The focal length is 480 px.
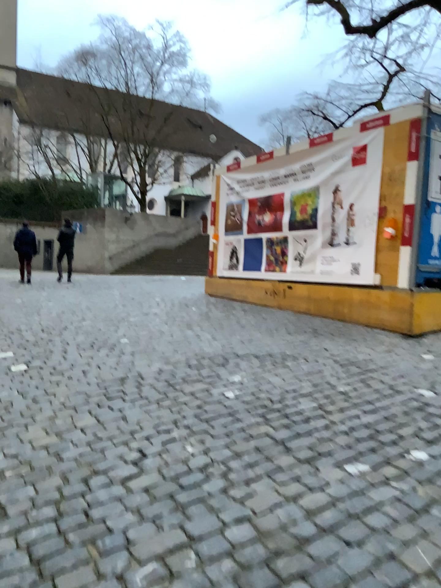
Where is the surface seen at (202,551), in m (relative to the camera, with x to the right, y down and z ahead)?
(-0.07, 1.04, 1.91)

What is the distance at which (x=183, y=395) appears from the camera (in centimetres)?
366

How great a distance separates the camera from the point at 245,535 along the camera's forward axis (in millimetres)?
2010

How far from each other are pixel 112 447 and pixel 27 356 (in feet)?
7.17

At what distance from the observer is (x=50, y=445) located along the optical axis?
9.22ft

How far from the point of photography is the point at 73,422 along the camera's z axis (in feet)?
10.3

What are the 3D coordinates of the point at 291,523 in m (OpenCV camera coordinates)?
(0.31, 1.02, 2.09)

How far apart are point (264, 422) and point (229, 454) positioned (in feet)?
1.65

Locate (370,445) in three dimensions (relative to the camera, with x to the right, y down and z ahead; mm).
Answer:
(878, 924, 2832)

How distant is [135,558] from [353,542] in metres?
0.88

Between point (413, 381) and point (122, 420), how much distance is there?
236cm

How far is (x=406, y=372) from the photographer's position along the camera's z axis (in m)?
4.20

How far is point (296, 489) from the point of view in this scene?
7.73ft

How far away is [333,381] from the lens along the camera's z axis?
13.0ft

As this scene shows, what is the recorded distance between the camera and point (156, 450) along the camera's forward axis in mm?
2764

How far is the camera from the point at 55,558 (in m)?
1.87
